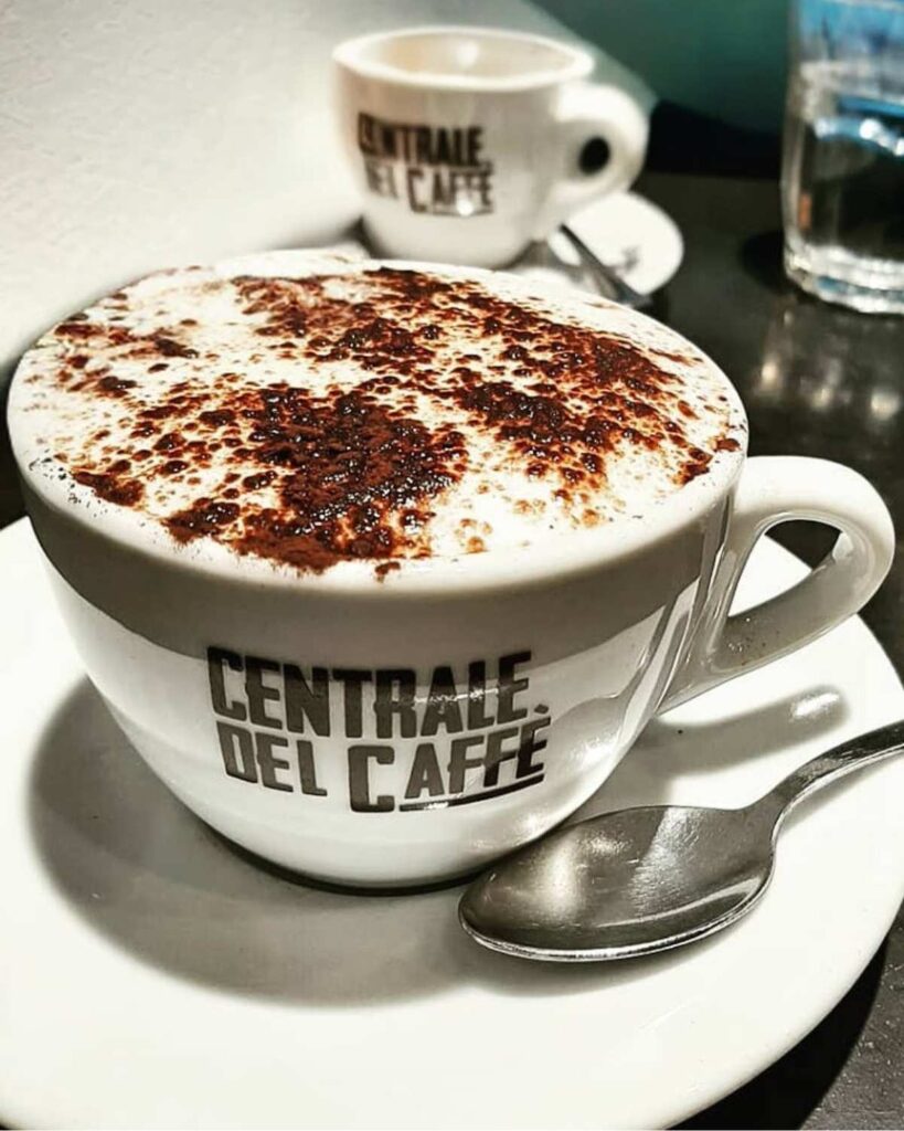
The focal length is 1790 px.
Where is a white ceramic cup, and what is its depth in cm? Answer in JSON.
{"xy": [429, 653], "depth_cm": 23.5}
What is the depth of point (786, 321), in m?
0.473
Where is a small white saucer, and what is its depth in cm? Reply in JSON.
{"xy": [606, 236], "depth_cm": 49.1}
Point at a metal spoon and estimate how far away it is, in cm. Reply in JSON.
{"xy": [607, 274], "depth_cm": 45.1}
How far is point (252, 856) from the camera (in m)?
0.268
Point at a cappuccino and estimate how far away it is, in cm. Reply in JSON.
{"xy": [364, 414], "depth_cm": 25.3}
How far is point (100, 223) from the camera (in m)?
0.394
